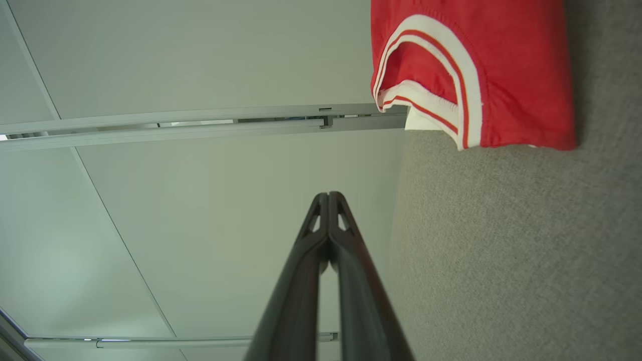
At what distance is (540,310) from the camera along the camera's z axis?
0.123 metres

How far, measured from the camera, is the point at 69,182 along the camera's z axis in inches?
25.85

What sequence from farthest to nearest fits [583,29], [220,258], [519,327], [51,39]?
[220,258], [51,39], [519,327], [583,29]

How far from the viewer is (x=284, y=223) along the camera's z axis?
74.9 cm

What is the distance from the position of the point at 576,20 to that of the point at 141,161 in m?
0.811

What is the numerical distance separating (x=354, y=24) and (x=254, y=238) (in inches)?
25.44

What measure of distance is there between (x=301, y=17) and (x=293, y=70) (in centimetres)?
11.3

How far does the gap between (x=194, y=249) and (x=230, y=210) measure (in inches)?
7.62

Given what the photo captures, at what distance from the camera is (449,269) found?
20.4cm

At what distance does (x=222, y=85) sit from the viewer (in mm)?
600

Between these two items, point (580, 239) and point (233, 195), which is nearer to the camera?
point (580, 239)

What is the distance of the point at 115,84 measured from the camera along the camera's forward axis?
583mm

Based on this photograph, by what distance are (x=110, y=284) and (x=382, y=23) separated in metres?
1.084

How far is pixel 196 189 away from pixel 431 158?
2.137ft

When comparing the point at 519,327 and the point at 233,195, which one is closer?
the point at 519,327

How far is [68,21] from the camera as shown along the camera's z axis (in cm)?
51.5

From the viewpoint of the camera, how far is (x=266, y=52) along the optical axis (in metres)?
0.572

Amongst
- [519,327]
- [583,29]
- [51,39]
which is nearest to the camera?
[583,29]

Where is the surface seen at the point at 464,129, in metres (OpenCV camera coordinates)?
(0.082, -0.029, 0.140)

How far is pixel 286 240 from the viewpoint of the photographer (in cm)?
77.7

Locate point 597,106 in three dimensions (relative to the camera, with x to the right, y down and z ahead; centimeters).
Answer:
(11.2, -3.0, 9.4)

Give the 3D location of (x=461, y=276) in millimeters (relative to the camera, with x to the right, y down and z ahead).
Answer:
(108, 75, 188)
